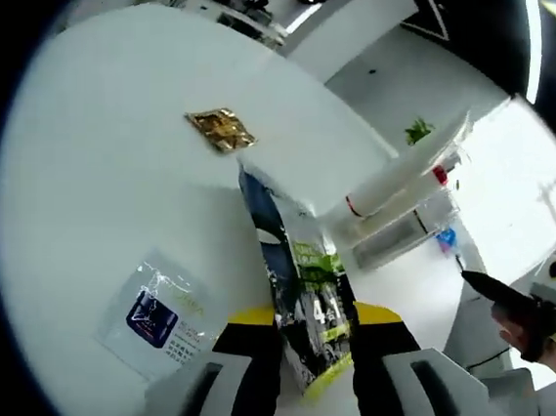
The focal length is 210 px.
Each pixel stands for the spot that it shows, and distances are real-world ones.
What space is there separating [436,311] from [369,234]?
0.263 meters

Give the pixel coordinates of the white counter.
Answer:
(95, 172)

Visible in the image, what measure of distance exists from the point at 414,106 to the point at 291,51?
5.528 feet

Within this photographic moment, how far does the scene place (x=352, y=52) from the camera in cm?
204.5

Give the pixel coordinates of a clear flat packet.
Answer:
[163,313]

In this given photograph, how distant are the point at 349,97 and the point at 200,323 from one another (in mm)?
3318

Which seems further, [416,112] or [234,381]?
[416,112]

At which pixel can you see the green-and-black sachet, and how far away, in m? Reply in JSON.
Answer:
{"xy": [300, 289], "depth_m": 0.121}

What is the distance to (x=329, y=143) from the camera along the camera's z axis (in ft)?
1.258

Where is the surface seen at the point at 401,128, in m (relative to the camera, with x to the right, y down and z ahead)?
(1.487, -1.023, 2.106)

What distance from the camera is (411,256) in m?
0.325

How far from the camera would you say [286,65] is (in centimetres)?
67.0

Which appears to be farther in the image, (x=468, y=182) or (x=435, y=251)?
(x=468, y=182)

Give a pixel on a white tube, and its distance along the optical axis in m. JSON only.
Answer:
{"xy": [407, 167], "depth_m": 0.150}

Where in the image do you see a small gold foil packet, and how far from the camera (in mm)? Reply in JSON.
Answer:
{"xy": [220, 130], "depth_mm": 193}

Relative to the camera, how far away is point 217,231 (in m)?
0.133

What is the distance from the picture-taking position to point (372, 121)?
2.413 metres

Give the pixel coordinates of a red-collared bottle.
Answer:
[437,187]

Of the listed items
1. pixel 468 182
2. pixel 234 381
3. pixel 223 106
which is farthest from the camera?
pixel 468 182

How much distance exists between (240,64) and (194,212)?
0.388 meters

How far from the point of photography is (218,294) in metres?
0.108

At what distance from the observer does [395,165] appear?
158 millimetres

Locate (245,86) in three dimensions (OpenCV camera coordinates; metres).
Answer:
(-0.061, -0.204, 0.304)
